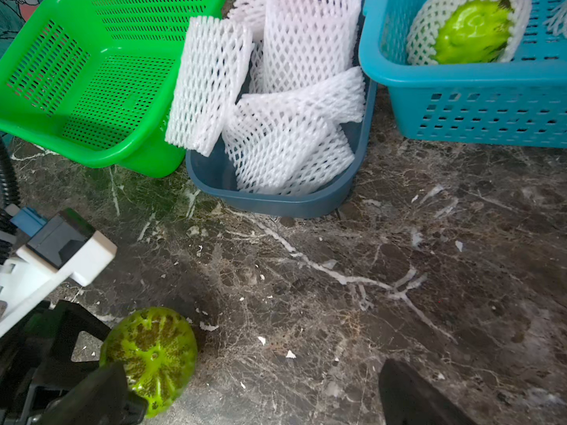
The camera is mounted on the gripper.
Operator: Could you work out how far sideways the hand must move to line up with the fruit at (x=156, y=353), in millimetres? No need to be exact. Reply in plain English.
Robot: Taken left-right from the claw, the fruit at (x=156, y=353) is located 72 mm left.
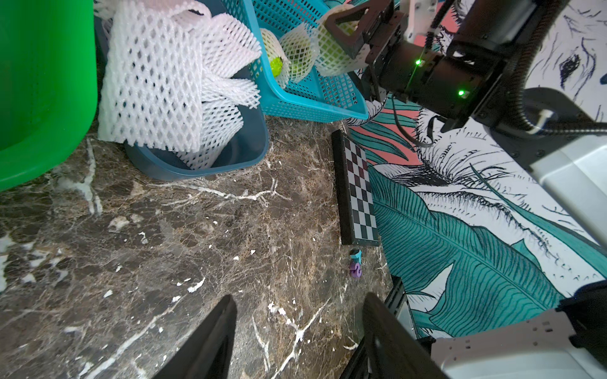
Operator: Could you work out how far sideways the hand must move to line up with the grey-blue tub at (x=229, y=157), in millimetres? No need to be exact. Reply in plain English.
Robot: Taken left-right from the claw, the grey-blue tub at (x=229, y=157) is located 100 mm left.
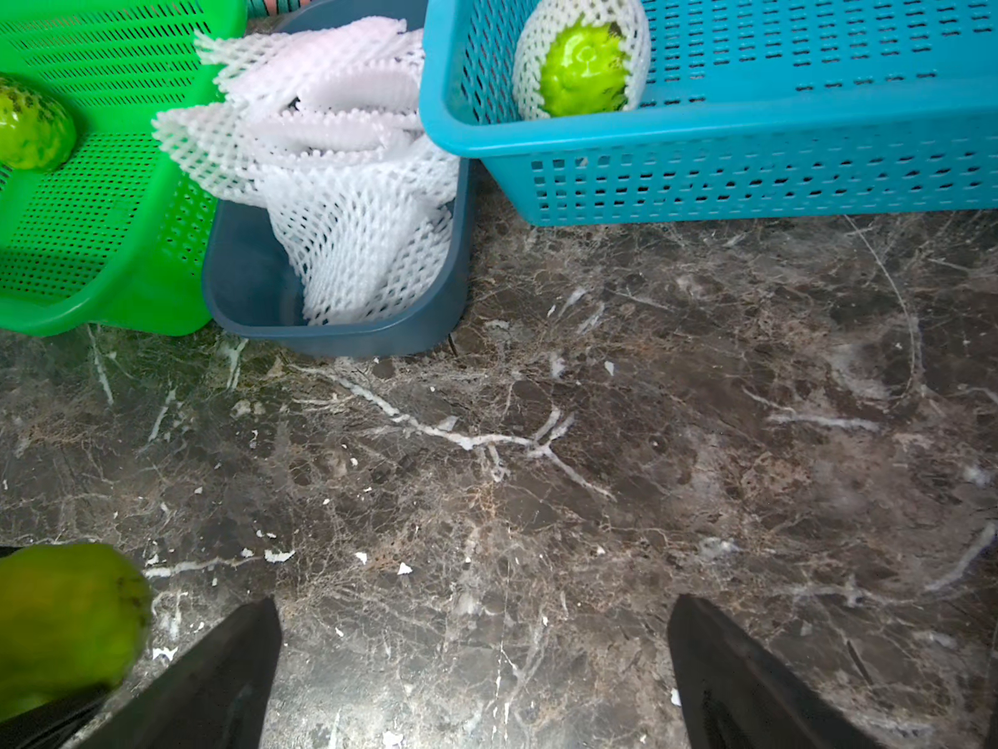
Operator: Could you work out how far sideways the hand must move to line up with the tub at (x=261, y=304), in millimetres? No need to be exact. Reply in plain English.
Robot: Taken left-right from the claw, the tub at (x=261, y=304) is located 140 mm left.
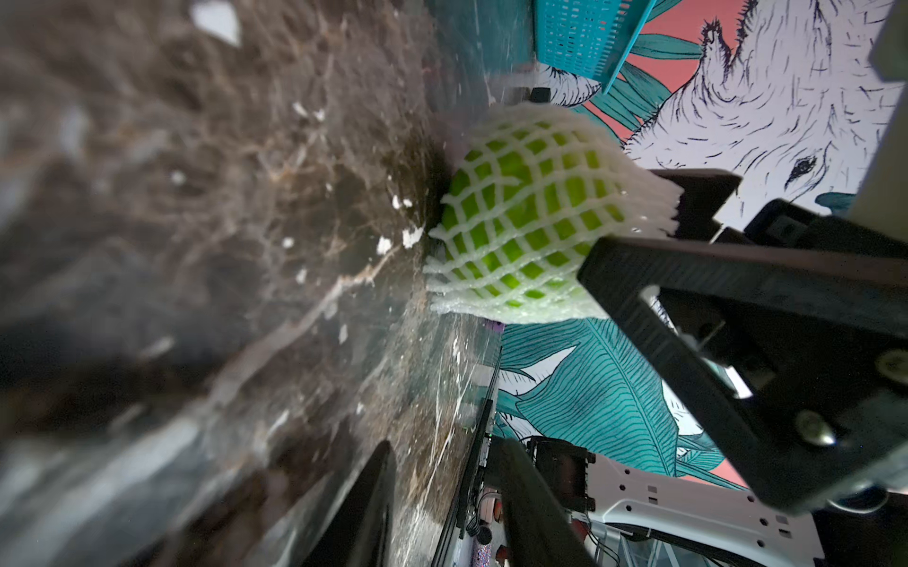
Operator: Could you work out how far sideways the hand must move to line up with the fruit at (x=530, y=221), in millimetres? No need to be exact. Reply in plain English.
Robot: Taken left-right from the claw, the fruit at (x=530, y=221) is located 28 mm right.
